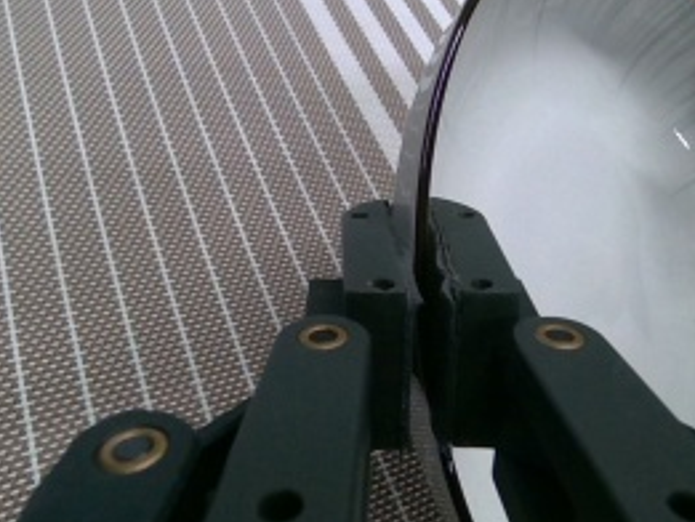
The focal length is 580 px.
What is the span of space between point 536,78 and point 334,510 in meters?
0.14

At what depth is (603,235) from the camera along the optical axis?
17.8cm

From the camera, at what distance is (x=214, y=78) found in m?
0.21

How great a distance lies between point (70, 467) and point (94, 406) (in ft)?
0.29

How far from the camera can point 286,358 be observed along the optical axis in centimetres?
7.3

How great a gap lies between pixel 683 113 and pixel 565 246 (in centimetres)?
6.4

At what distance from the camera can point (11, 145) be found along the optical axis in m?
0.17

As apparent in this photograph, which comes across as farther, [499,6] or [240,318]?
[240,318]

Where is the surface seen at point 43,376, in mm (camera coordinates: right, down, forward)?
(-72, 28, 140)

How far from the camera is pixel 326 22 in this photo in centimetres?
25.1

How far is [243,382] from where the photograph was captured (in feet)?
0.50

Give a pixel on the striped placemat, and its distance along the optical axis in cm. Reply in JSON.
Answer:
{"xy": [73, 139], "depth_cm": 17.9}

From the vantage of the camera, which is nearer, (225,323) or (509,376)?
(509,376)

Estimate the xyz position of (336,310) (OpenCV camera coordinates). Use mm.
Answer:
(-2, 8, 91)

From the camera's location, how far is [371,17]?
0.26 metres

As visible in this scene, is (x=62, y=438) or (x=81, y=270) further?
(x=81, y=270)

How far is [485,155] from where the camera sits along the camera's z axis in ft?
0.48
